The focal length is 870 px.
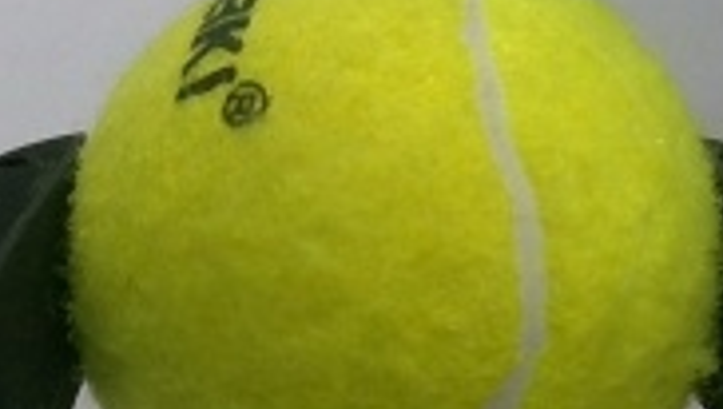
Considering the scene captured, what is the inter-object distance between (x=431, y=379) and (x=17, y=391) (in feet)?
0.13

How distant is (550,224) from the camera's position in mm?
75

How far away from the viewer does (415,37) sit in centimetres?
7.9

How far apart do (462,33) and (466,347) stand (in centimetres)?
2.8

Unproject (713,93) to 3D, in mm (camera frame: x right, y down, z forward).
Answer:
(149, -46, 377)

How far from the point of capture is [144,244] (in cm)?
8.1

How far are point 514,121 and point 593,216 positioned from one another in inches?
0.43

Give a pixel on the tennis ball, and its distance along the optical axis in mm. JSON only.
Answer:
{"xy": [395, 260], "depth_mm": 73}

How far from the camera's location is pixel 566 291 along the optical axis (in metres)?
0.07

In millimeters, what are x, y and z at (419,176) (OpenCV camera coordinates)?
(5, -2, 74)

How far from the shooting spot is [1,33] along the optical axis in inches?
12.98

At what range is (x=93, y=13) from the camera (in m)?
0.35

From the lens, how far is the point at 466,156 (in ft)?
0.24

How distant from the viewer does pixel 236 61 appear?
81 mm
